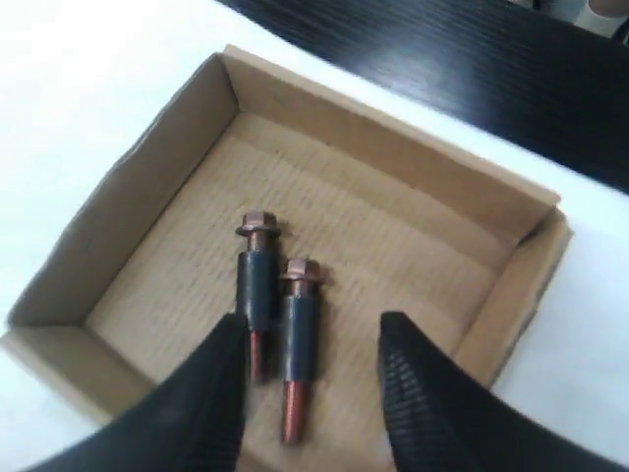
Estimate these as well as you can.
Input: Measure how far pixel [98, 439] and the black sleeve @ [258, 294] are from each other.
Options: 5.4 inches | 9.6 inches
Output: 5.4 inches
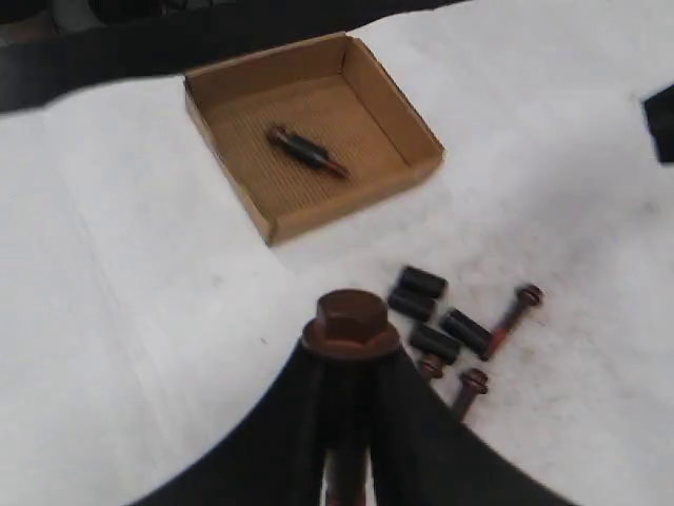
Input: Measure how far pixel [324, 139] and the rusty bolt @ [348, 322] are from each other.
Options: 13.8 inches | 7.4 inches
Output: 13.8 inches
